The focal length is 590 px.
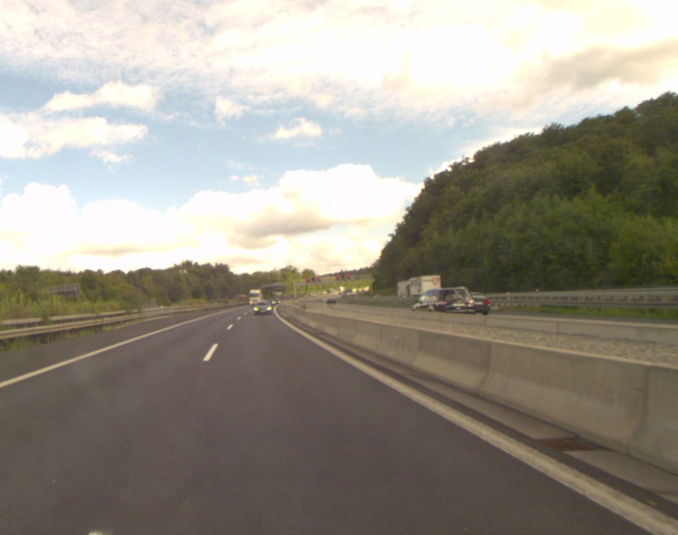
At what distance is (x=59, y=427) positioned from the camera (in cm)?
743

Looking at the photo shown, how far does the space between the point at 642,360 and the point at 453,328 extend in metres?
8.09

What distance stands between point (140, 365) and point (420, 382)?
749cm

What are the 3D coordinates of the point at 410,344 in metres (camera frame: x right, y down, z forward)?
(1.38, 1.77, 13.56)

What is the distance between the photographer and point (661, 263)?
67876 mm

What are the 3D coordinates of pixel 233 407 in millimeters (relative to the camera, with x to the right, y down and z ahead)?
(-1741, 2223, 8955)

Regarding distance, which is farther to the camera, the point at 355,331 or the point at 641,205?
the point at 641,205

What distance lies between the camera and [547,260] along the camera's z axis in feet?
284

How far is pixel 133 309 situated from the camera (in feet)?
147

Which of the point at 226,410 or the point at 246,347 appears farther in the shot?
the point at 246,347

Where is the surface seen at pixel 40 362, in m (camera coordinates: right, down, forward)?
(-8.90, 2.81, 15.77)

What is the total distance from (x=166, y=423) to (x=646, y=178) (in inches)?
3536

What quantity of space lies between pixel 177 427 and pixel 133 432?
624 millimetres

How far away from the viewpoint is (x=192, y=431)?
725 cm

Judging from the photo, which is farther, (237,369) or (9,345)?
(9,345)

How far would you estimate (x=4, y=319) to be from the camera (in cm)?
2063

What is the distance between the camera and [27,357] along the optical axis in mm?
17508

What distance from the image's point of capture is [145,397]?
9.89 metres

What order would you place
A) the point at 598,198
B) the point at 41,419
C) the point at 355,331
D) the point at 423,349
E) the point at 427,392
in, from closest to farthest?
the point at 41,419
the point at 427,392
the point at 423,349
the point at 355,331
the point at 598,198

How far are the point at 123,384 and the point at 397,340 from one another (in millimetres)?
6484

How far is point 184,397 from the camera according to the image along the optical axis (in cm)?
992

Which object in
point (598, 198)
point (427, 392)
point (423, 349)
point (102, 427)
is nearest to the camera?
point (102, 427)

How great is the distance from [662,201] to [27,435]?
304 ft
